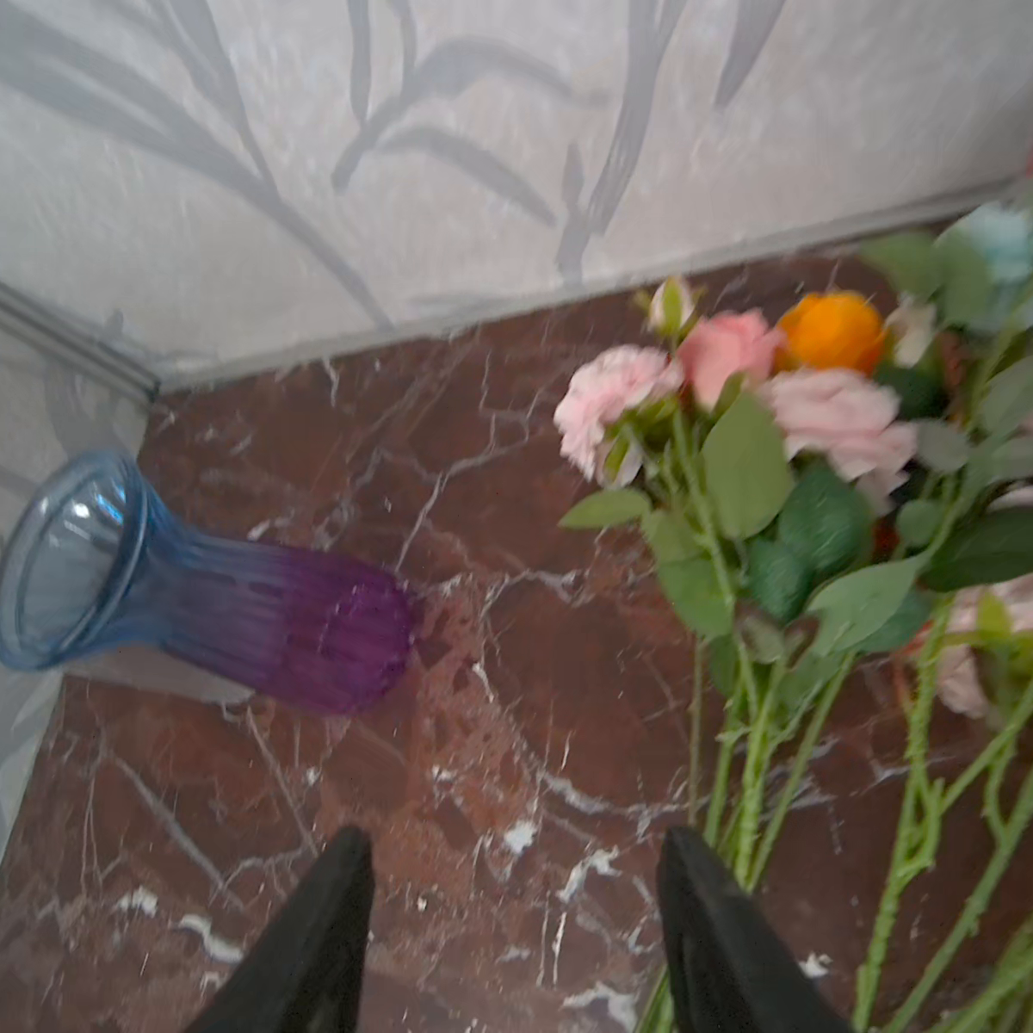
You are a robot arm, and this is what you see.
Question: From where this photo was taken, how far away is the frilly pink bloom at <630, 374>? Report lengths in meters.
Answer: That's 0.304 m.

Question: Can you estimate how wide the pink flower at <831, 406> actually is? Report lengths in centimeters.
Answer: My estimate is 3.7 cm.

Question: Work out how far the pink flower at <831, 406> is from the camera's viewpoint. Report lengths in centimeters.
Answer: Depth: 25.6 cm.

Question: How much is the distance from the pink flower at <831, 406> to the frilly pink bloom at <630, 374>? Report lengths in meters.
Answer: Around 0.095 m.

